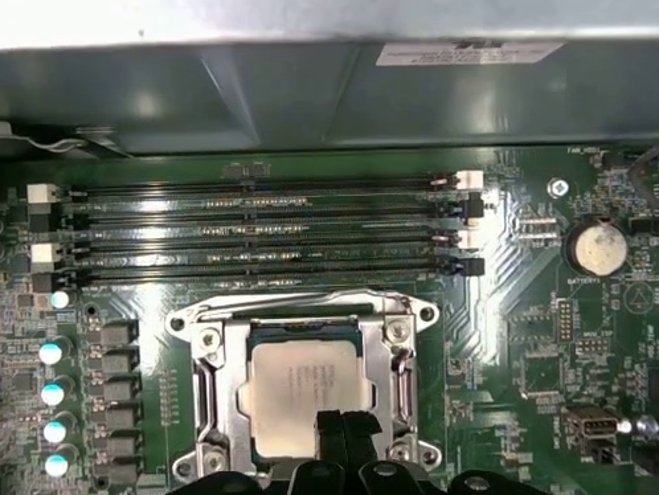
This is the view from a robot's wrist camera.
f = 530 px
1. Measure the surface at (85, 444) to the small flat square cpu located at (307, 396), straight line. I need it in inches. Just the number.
3.4
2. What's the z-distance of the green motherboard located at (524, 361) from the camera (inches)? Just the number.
8.1
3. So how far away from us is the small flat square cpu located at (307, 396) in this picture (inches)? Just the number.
7.6
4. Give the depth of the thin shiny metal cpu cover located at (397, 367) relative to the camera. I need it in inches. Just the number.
7.8
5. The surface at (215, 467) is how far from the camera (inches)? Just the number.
7.6
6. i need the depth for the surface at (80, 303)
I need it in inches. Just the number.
7.6
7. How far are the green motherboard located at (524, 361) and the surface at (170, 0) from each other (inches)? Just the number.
7.7
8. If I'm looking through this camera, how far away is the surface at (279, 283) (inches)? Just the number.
7.7
